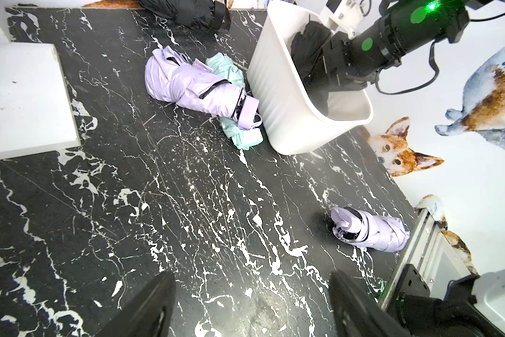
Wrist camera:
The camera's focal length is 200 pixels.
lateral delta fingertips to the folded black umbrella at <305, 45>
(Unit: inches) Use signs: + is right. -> 3.6
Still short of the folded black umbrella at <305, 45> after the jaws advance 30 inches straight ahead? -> nope
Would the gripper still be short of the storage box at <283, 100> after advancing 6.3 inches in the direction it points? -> yep
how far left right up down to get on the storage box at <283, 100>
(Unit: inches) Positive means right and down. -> 2.0, -1.5
